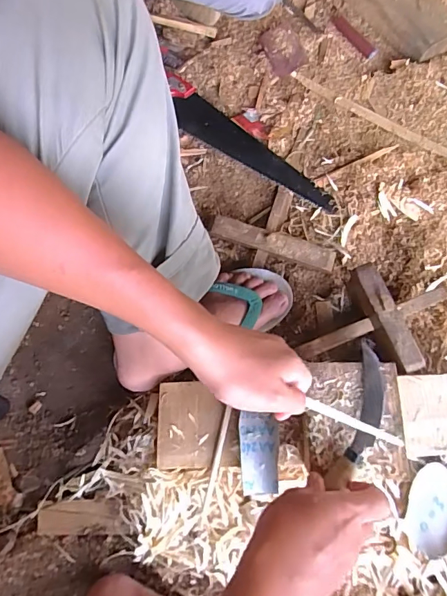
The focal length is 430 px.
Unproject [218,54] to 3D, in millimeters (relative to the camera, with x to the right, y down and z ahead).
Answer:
(-10, -476, 754)

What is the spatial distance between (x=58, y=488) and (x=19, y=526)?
0.188 feet

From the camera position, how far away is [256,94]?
0.73m

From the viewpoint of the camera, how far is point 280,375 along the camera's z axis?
0.37 metres

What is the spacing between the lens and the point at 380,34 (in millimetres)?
760

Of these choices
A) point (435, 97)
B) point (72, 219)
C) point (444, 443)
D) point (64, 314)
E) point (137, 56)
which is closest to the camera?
point (72, 219)

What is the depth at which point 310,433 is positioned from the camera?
50.5 cm

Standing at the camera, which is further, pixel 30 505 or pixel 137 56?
pixel 30 505

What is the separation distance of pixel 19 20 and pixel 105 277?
19.9cm

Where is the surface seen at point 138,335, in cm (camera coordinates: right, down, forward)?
(-10.1, 3.7, 53.4)

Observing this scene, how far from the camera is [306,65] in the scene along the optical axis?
0.72m

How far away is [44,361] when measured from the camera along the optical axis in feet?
2.12

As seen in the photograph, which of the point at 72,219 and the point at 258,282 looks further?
the point at 258,282

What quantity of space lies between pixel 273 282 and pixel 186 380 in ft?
0.58

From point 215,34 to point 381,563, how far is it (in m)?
0.87

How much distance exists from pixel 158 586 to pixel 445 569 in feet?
1.10

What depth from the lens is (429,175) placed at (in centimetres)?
66.9

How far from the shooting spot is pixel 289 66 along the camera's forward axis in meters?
0.72

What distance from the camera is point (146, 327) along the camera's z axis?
33.3 centimetres

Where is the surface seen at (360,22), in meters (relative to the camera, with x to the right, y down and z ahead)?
(0.283, -0.563, 0.768)

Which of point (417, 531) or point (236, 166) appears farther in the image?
point (236, 166)

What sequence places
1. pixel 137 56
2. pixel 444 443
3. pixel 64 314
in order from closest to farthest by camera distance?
pixel 137 56 → pixel 444 443 → pixel 64 314

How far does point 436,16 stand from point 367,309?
0.60m
